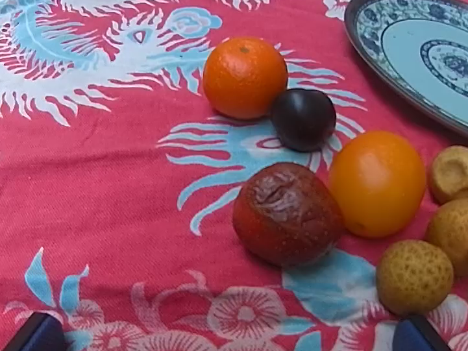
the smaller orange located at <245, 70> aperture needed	1.3 inches
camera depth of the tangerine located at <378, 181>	4.5 inches
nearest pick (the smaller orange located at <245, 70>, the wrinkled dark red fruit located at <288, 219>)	the wrinkled dark red fruit
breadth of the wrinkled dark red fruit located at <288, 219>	1.2 inches
